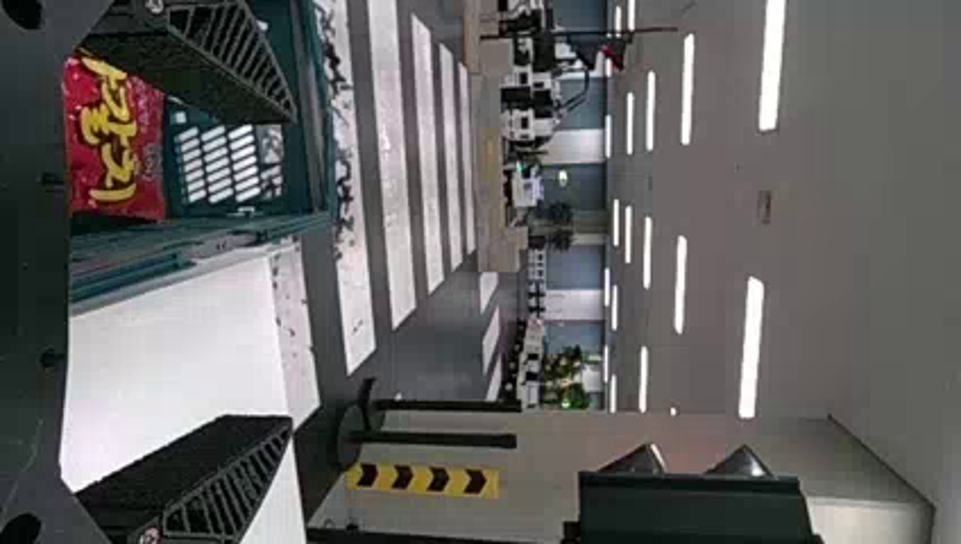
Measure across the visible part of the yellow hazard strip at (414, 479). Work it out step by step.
True size ≈ 76.4 cm
Opposite edges: (347, 475), (497, 485)
Size in the image = sqrt((497 - 347)^2 + (485 - 475)^2) = 150 px
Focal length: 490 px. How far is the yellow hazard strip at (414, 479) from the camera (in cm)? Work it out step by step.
Distance from the camera = focal length * true size / size in the image = 490 * 76.4 / 150 = 249.6 cm
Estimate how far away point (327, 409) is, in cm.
234.8
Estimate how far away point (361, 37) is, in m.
2.756
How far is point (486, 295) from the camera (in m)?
7.322
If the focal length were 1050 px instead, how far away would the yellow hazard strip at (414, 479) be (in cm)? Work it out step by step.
Distance from the camera = focal length * true size / size in the image = 1050 * 76.4 / 150 = 534.8 cm
